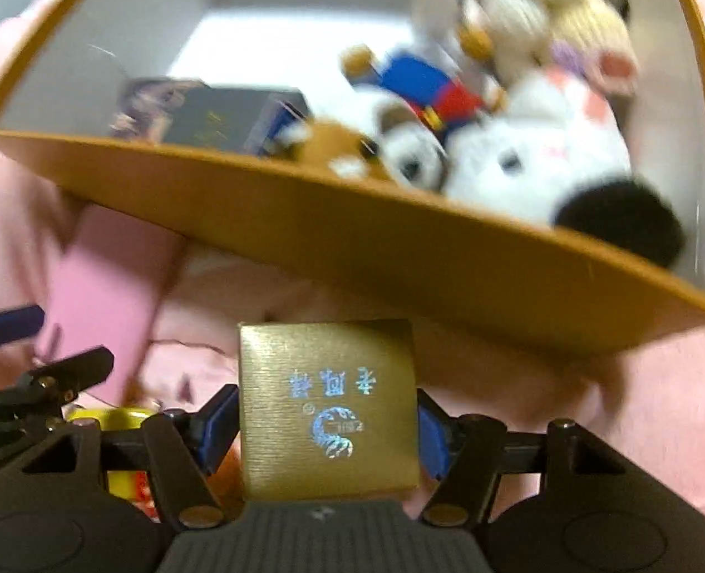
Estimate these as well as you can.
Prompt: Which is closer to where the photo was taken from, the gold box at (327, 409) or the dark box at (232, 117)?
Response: gold box

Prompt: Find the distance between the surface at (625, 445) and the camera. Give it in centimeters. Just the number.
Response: 11.3

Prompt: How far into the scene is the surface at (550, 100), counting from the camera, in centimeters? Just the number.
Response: 12.0

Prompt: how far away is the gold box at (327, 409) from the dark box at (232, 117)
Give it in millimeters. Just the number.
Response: 150

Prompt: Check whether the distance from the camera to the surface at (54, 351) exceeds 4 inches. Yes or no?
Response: Yes

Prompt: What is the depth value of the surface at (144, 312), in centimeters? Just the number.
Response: 20.3

